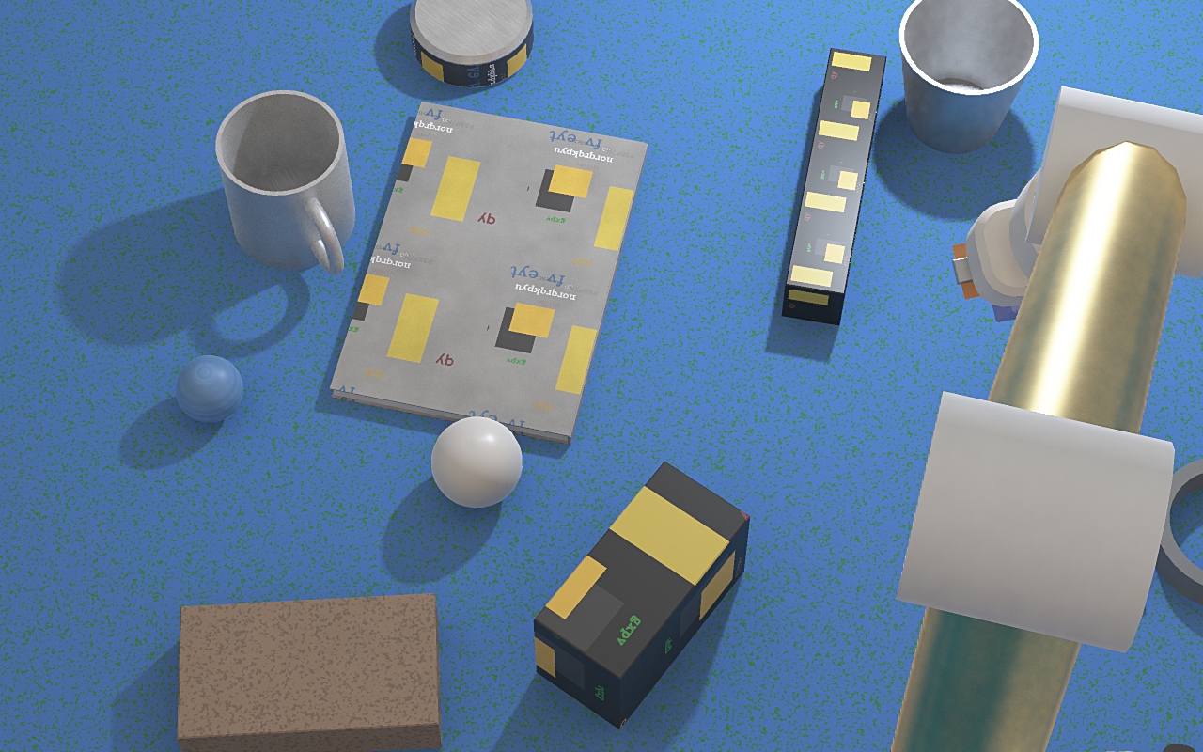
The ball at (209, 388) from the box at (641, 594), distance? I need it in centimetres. 32 cm
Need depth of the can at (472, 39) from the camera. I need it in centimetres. 174 cm
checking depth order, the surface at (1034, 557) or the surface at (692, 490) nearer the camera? the surface at (1034, 557)
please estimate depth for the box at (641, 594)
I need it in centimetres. 148 cm
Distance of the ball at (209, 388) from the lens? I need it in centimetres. 160 cm
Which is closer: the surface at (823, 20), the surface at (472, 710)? the surface at (472, 710)
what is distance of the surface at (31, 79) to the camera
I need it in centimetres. 176 cm
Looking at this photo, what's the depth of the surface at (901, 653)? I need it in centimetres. 155 cm
